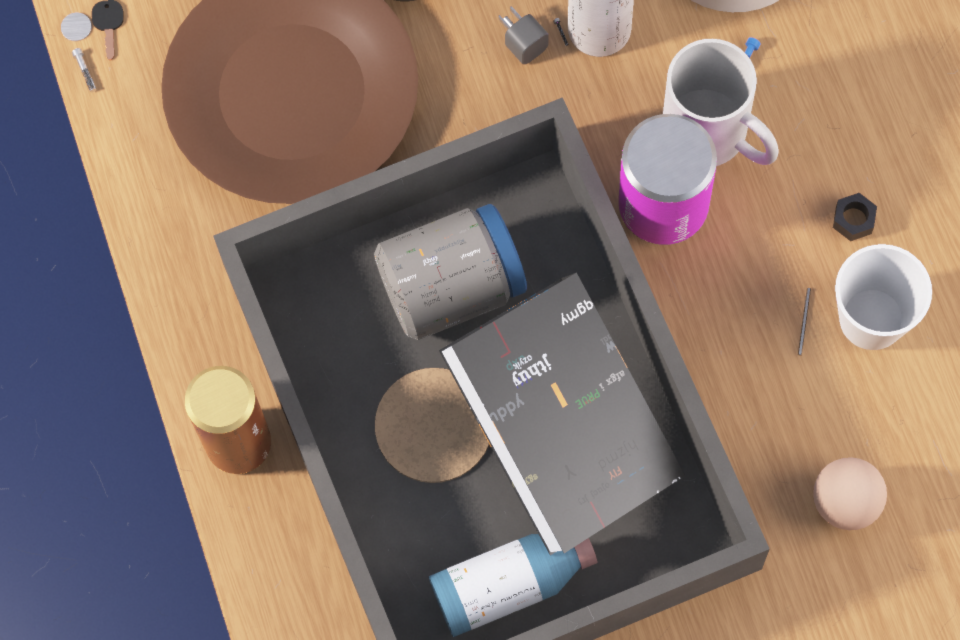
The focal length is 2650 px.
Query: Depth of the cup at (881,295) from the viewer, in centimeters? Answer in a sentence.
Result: That's 214 centimeters.
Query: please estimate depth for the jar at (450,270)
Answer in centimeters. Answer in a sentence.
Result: It's about 207 centimeters away.
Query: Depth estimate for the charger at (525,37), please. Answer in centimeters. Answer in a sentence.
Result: I'd estimate 218 centimeters.
